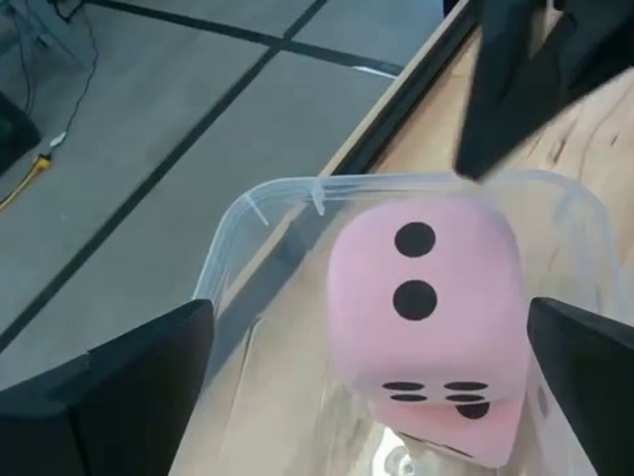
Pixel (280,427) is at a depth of 0.3 metres.
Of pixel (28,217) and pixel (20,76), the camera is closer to pixel (28,217).
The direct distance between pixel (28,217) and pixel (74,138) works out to 0.5 metres.
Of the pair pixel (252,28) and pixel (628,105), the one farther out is pixel (252,28).
